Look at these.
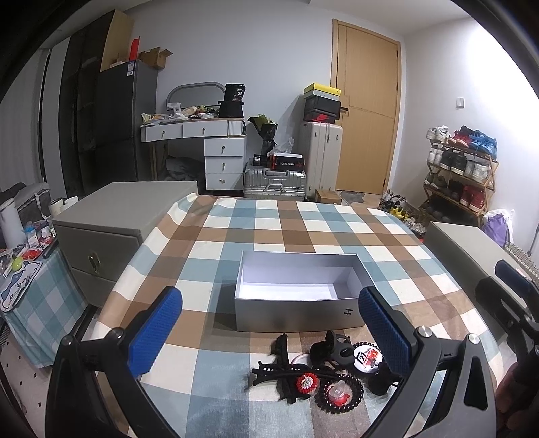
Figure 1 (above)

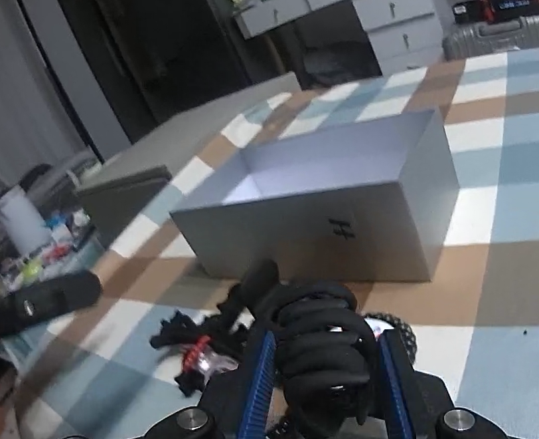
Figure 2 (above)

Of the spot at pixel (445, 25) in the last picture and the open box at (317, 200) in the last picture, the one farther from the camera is the spot at pixel (445, 25) in the last picture.
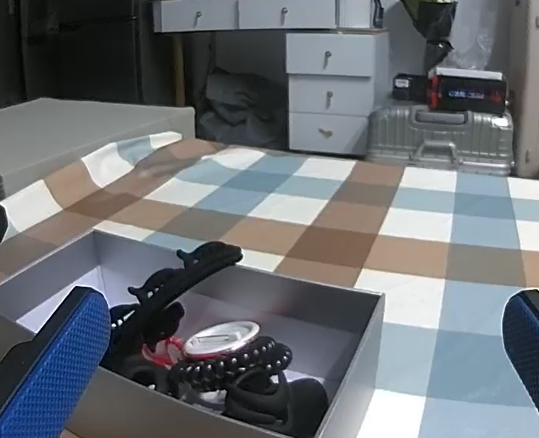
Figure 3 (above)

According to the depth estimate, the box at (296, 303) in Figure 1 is 22.0 centimetres from the camera.
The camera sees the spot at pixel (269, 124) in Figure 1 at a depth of 170.8 centimetres.
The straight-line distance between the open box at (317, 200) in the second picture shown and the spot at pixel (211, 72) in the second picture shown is 214.9 centimetres.
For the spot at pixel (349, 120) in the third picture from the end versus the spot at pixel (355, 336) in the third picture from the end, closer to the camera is the spot at pixel (355, 336) in the third picture from the end.
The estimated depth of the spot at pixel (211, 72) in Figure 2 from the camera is 217.3 centimetres.
